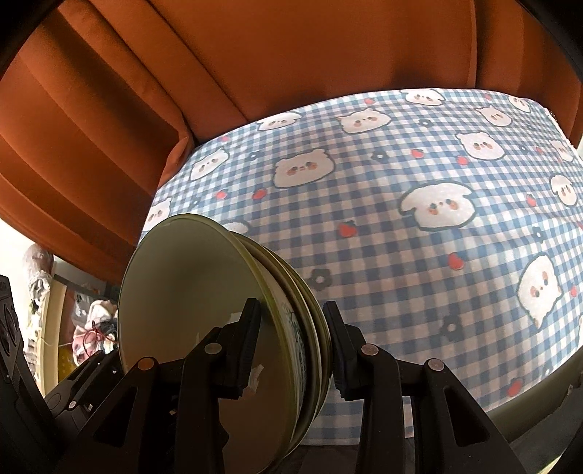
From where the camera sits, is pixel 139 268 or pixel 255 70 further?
pixel 255 70

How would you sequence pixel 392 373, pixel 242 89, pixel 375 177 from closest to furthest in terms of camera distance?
pixel 392 373
pixel 375 177
pixel 242 89

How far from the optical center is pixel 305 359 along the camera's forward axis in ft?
0.276

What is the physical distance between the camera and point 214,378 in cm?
6.5

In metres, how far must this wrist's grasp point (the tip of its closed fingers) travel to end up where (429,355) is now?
0.166

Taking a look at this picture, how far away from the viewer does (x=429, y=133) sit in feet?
0.980

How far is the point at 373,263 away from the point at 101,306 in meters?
1.061

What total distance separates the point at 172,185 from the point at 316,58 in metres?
0.425

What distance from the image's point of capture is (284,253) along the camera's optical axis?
0.935ft

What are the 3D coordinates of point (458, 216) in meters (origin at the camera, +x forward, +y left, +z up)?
(0.228, -0.217, 0.043)

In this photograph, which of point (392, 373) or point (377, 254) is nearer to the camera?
point (392, 373)

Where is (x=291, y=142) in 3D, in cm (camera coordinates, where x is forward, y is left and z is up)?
(38.6, -0.3, 20.2)

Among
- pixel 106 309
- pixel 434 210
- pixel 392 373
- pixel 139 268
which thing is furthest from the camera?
pixel 106 309

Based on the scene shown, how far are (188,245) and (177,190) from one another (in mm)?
402

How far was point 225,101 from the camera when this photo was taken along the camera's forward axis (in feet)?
1.313

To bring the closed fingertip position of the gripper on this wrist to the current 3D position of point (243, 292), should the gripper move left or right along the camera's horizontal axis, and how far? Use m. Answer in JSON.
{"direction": "left", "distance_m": 0.027}

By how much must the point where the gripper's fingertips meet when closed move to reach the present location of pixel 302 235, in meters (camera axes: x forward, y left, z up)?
(0.160, -0.016, 0.055)

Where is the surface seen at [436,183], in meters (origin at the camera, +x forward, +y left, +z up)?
(0.257, -0.206, 0.094)

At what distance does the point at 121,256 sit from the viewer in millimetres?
778

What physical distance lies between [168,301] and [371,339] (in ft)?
0.625

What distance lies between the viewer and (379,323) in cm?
21.2

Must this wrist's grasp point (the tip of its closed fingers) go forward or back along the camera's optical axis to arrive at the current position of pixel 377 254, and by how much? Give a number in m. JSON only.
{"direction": "forward", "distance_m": 0.116}

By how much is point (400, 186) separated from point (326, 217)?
116 millimetres

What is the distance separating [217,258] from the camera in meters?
0.118

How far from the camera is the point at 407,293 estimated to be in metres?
0.215

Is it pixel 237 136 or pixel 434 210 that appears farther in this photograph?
pixel 237 136

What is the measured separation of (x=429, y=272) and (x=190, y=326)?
0.781 feet
